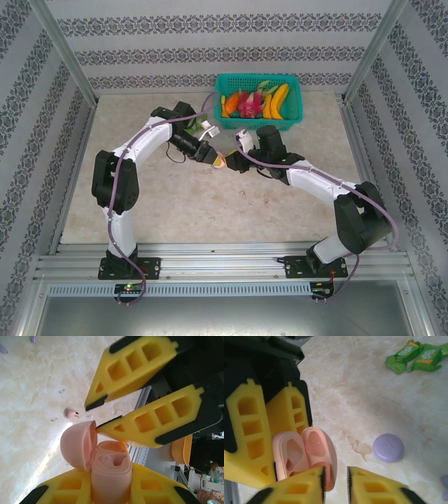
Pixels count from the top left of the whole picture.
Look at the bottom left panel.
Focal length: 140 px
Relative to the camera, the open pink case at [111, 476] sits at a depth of 6.3 cm.
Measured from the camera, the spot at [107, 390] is 8.3 cm away.
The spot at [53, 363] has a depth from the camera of 23.5 cm.
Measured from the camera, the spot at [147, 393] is 50.2 cm away.
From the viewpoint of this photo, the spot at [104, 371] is 8.3 cm away.
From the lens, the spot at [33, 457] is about 20.9 cm away.
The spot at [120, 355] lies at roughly 8.2 cm from the camera.
